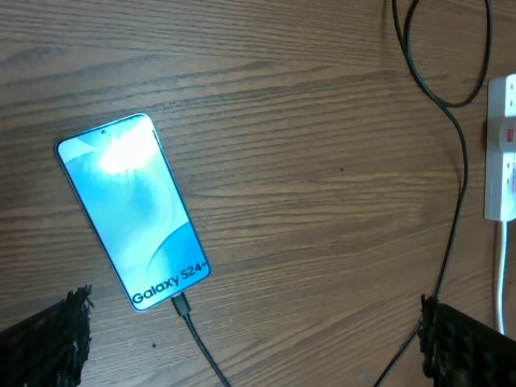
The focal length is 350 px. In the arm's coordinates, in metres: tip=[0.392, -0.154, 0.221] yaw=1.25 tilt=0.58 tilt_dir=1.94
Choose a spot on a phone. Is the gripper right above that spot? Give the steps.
Phone: pixel (113, 160)
Where the gripper would land: (137, 209)
Gap right in the picture: about -0.018 m
Gap up in the picture: about 0.041 m
Picture right, in the arm's axes = (cos(yaw), sin(yaw)) = (cos(1.25), sin(1.25)) = (0.315, 0.949)
Picture up, in the arm's axes = (-sin(yaw), cos(yaw)) = (-0.949, 0.315)
Move = gap right * picture right + gap up * picture up = -0.018 * (0.315, 0.949) + 0.041 * (-0.949, 0.315) = (-0.045, -0.004) m
Goal = tip + move = (0.392, -0.154) + (-0.045, -0.004) = (0.347, -0.158) m
Length of the move = sqrt((-0.045)^2 + (-0.004)^2) = 0.045 m
Lined up (within 0.02 m)? 0.045 >= 0.02, so no
